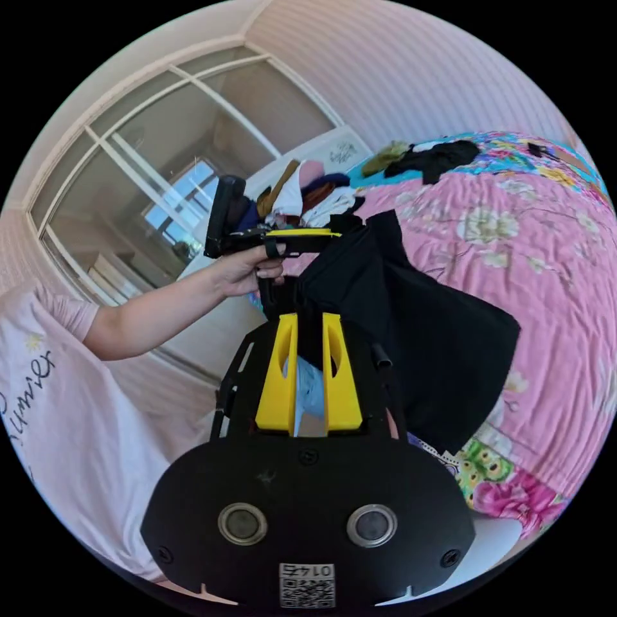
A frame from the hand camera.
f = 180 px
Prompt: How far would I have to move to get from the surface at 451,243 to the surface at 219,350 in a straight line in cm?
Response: 173.0 centimeters

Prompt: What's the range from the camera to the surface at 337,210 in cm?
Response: 73.5 centimeters

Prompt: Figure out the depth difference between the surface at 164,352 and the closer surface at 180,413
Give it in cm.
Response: 31.3 centimeters

